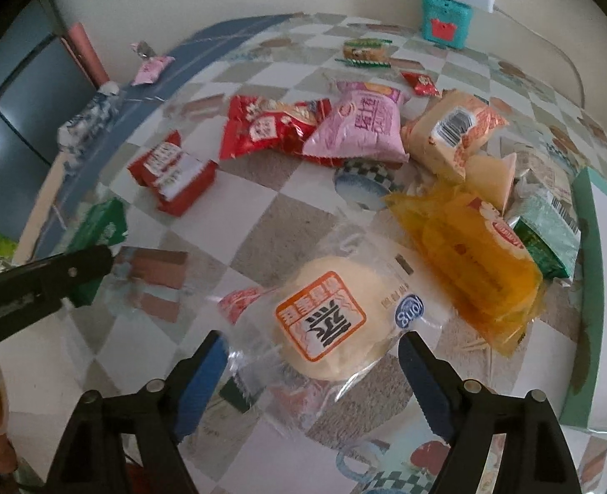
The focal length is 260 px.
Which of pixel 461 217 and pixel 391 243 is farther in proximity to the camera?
pixel 391 243

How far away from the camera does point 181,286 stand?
0.516 feet

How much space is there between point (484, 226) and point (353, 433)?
0.124 m

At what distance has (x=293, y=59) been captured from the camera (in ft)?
0.880

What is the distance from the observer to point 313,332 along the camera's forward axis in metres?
0.100

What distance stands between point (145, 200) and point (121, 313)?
102 millimetres

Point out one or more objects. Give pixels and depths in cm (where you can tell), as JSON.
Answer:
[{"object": "red bag", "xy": [269, 125], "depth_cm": 15.8}, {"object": "green-edged tray", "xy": [586, 270]}, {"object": "clear-wrapped pale bun", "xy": [331, 324]}, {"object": "pink bag", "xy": [360, 123], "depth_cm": 14.6}, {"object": "orange bag", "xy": [468, 256], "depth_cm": 10.3}, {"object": "teal box", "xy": [446, 14]}]

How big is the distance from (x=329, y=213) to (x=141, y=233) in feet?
0.503

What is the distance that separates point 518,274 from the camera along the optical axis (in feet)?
0.295

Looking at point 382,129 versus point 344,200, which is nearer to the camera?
point 382,129

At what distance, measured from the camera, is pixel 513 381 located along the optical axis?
0.100 metres

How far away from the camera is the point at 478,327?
0.383ft

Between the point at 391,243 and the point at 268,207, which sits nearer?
the point at 391,243

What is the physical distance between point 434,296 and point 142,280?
19.9cm

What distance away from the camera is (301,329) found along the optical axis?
101 mm

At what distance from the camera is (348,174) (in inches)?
6.88

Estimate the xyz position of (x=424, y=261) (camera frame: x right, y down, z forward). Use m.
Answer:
(0.072, 0.008, 0.141)

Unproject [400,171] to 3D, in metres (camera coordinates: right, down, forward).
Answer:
(0.070, -0.055, 0.170)
